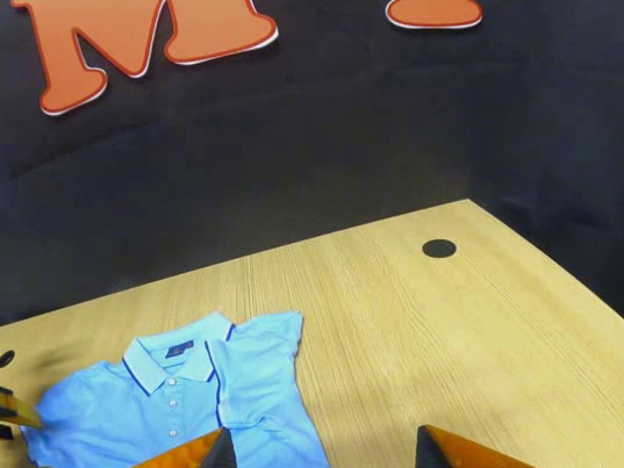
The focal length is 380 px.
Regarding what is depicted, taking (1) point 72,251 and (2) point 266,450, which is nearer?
(2) point 266,450

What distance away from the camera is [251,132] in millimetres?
519

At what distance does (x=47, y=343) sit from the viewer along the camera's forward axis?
51.1cm

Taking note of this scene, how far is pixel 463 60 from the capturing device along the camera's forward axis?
0.484m

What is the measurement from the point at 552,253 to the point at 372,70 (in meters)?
0.518

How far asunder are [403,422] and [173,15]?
0.597 m

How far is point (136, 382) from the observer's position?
391 millimetres

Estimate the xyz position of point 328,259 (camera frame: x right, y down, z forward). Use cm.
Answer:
(2.5, 4.5, 57.9)

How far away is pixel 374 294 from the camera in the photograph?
0.474 m

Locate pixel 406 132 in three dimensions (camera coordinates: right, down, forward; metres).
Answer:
(0.146, -0.183, 0.555)

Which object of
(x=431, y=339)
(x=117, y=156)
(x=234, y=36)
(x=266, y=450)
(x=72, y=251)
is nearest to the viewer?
(x=266, y=450)

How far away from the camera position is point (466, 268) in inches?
18.90

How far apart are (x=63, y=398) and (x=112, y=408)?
103 millimetres

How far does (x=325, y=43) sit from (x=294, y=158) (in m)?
0.204

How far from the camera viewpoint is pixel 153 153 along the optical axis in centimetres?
50.9

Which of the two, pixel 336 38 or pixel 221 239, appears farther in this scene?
pixel 221 239

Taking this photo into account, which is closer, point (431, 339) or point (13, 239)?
point (431, 339)

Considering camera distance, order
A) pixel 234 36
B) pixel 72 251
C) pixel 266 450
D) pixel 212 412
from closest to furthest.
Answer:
pixel 266 450 → pixel 212 412 → pixel 234 36 → pixel 72 251

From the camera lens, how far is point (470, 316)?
15.49 inches

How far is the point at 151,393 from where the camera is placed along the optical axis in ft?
1.211

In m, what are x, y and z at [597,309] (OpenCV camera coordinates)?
(0.339, 0.090, 0.337)

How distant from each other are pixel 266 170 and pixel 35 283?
0.522m

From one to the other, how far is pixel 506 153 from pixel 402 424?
0.548m
